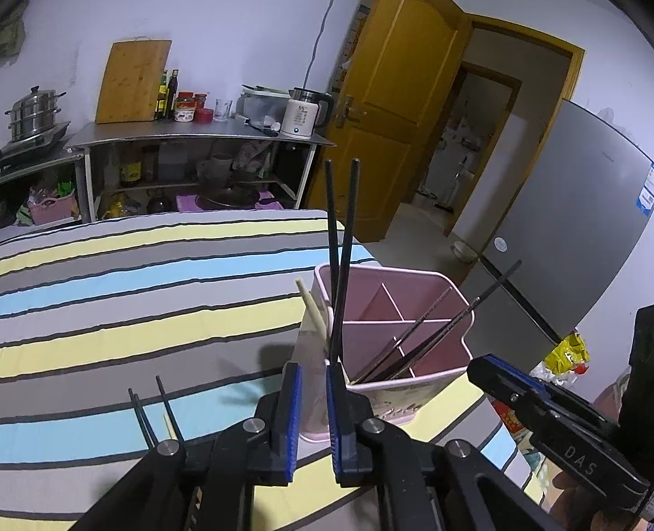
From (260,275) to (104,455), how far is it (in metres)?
0.313

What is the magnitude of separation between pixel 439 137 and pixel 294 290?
330.3cm

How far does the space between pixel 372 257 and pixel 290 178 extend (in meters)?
1.111

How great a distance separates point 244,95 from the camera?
1.207 m

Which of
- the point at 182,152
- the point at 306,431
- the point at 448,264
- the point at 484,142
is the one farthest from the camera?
the point at 484,142

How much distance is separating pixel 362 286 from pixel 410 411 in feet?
0.476

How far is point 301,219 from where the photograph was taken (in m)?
0.578

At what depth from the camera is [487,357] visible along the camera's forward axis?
0.487ft

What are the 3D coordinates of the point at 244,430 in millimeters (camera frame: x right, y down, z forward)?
(-25, 48, 70)

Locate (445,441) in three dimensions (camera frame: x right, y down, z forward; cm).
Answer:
(14.3, 20.1, 25.9)

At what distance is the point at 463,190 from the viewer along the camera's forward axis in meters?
3.472

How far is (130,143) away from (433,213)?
3.328 m

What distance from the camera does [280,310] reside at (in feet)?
1.166

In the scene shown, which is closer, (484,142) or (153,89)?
(153,89)

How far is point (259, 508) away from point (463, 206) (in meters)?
3.120

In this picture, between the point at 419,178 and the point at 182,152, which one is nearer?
the point at 182,152

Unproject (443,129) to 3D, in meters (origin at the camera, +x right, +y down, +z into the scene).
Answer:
(1.395, -1.679, 2.890)

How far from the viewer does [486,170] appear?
2424 millimetres

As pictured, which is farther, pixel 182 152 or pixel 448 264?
pixel 448 264

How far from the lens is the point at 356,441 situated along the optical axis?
2.77 inches

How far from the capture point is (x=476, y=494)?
0.137 ft

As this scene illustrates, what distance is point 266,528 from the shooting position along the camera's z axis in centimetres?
14.7

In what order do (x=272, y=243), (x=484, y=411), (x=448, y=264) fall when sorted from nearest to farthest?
1. (x=484, y=411)
2. (x=272, y=243)
3. (x=448, y=264)
